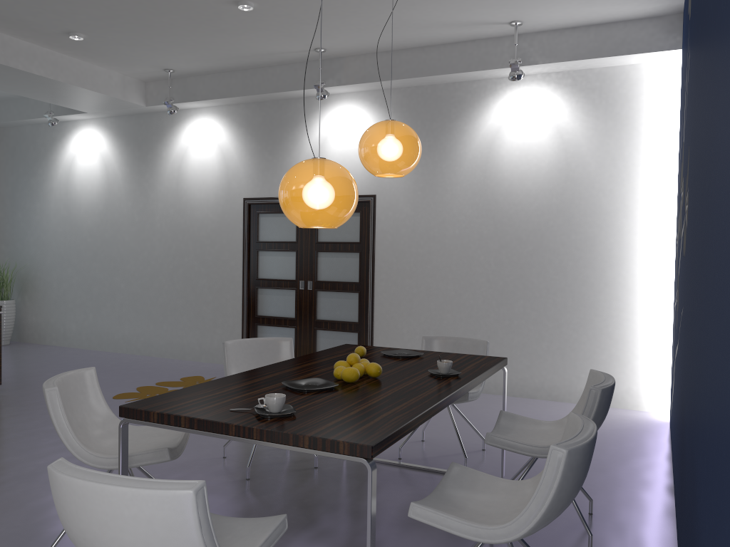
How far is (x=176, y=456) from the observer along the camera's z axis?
9.74 ft

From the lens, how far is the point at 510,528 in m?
2.13

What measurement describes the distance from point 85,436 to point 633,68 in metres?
5.42

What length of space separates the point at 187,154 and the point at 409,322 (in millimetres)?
3619

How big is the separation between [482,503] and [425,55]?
498cm

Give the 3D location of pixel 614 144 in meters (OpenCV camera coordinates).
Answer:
(2.33, -1.20, 5.90)

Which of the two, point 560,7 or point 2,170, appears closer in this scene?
point 560,7

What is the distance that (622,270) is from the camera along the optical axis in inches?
232

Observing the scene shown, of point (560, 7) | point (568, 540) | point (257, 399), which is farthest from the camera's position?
point (560, 7)

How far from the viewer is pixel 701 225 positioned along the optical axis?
83.4 inches

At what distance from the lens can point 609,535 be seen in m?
3.21

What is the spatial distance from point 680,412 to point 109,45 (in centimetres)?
613

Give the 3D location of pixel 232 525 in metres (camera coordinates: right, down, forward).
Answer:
(-0.45, 0.86, 2.17)

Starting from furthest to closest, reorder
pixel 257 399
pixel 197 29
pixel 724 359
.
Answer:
pixel 197 29 > pixel 257 399 > pixel 724 359

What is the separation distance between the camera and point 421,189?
6.71m

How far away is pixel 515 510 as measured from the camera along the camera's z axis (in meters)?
2.36

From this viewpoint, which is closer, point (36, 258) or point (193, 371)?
point (193, 371)

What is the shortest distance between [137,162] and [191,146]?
911mm

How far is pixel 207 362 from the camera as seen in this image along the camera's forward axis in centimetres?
796

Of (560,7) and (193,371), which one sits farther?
(193,371)

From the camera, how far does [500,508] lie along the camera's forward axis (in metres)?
2.40

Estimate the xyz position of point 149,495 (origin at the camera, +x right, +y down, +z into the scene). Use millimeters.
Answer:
(-557, 574, 1634)

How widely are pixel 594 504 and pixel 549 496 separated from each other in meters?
1.80
